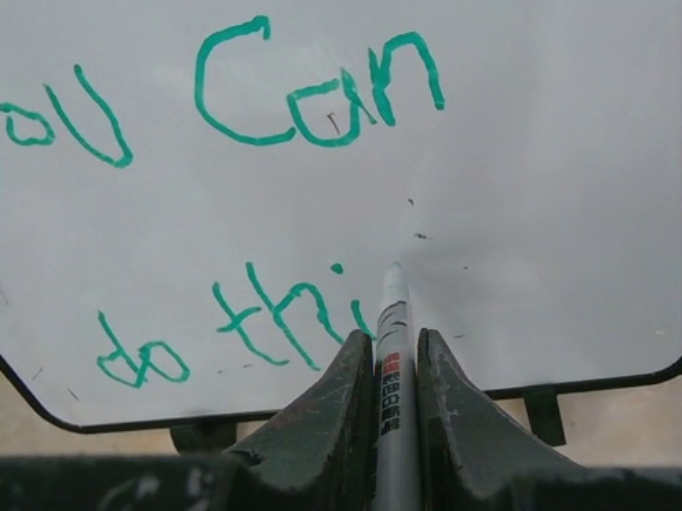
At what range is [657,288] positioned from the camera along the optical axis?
0.668 ft

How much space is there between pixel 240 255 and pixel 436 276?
7.3 centimetres

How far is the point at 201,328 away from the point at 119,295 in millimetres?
35

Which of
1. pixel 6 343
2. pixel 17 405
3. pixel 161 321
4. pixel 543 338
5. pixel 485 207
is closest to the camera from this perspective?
pixel 485 207

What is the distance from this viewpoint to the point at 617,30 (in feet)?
0.531

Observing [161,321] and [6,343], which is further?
[6,343]

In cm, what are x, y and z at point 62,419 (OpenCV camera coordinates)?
(-13.2, 7.9, 30.2)

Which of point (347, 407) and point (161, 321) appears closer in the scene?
point (347, 407)

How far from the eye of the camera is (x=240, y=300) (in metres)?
0.242

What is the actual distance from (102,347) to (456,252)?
6.30 inches

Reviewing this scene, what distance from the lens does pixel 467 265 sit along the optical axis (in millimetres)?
214

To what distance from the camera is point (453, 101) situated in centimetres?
18.2

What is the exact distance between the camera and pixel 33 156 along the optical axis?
0.222m

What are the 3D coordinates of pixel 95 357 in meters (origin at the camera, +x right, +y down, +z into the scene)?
(-0.106, 0.045, 0.274)

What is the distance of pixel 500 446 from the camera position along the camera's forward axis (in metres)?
0.075

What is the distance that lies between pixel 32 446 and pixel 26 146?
0.631 ft

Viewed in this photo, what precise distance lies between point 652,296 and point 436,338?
11.9 cm

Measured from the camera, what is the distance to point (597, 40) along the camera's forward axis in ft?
0.540

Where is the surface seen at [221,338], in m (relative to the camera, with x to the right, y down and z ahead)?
(-0.049, 0.034, 0.255)

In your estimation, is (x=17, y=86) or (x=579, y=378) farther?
(x=579, y=378)

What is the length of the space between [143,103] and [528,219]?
13.3 centimetres

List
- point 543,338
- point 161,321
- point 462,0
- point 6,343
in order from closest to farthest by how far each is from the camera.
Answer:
point 462,0
point 543,338
point 161,321
point 6,343

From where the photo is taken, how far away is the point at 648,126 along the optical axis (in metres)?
0.174
